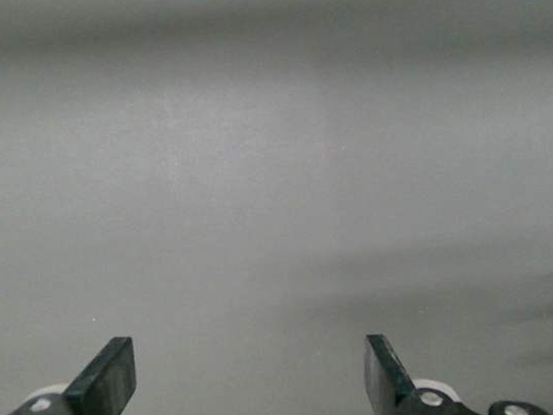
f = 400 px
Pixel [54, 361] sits 0.567 metres from the camera.
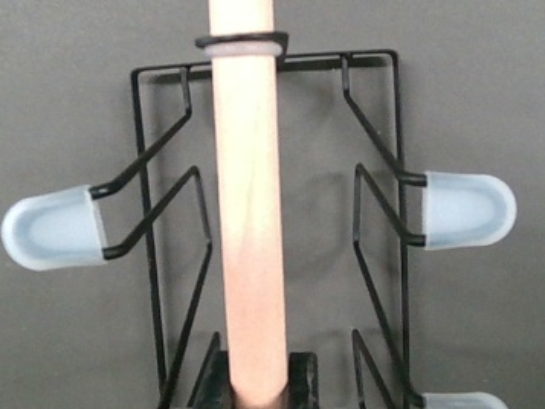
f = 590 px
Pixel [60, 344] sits 0.333 metres from the camera.
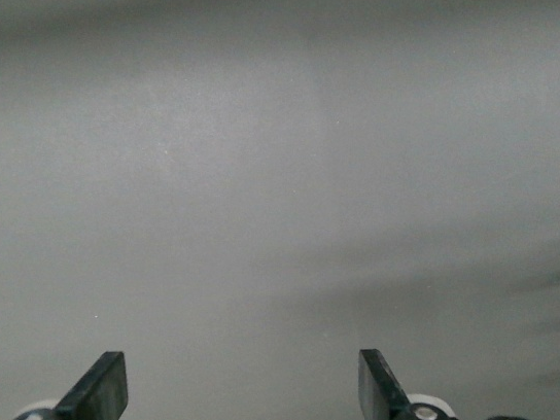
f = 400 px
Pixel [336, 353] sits 0.562 metres from the camera.
